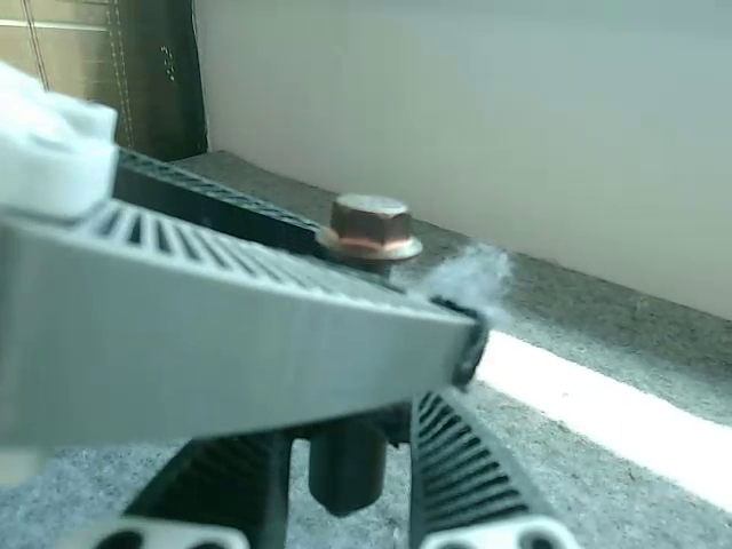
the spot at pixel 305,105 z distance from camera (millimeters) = 613
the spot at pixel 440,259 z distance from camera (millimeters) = 485
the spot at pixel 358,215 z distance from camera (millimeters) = 99
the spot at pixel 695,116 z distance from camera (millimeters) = 379
